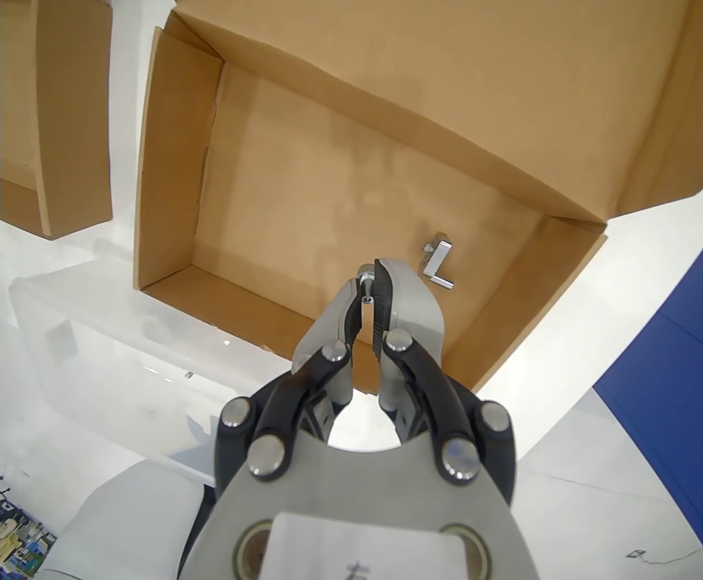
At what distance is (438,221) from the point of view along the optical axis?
237 millimetres

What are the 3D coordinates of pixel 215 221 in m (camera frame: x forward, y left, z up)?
(0.258, 0.146, 0.058)

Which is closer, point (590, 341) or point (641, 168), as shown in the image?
point (641, 168)

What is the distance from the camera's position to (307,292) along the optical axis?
0.921 feet

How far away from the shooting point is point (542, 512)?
1.414 metres

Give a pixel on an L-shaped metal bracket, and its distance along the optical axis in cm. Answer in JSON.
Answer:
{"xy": [438, 260], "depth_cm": 22.7}

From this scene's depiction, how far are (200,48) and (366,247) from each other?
202 mm

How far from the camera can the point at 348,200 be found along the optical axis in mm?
238

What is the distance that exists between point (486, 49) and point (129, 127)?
0.313 m

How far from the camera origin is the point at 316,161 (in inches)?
8.96

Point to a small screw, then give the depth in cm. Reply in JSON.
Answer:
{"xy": [364, 285], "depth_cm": 12.8}

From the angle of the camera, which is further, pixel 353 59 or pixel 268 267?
pixel 268 267

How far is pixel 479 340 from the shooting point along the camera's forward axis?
245 millimetres

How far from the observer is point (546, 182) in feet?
0.518

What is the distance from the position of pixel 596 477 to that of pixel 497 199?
193.6cm

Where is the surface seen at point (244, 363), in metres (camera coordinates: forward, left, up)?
(0.230, 0.104, -0.076)

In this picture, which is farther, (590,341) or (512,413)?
(512,413)

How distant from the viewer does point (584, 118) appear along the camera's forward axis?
0.151 metres

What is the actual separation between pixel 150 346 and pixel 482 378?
0.926 ft
